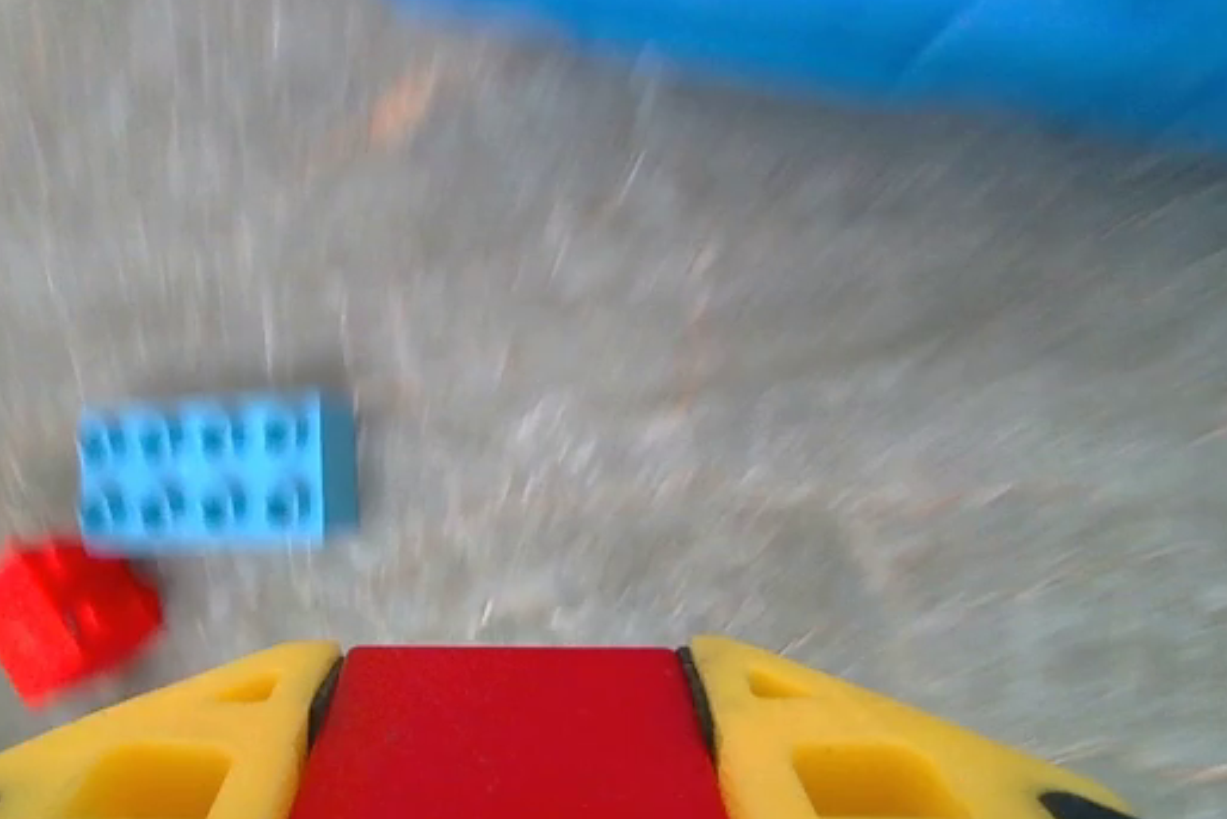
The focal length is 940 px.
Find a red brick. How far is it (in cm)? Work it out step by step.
Pixel: (507, 798)
Edge pixels: (301, 781), (717, 781)
Size in the image = 717 - 301 = 416 px
Physical size: about 2.9 cm
Depth = focal length * physical size / size in the image = 940 * 2.9 / 416 = 6.6 cm
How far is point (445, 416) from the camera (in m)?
0.22
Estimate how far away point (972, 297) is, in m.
0.20
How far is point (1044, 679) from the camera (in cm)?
18.5
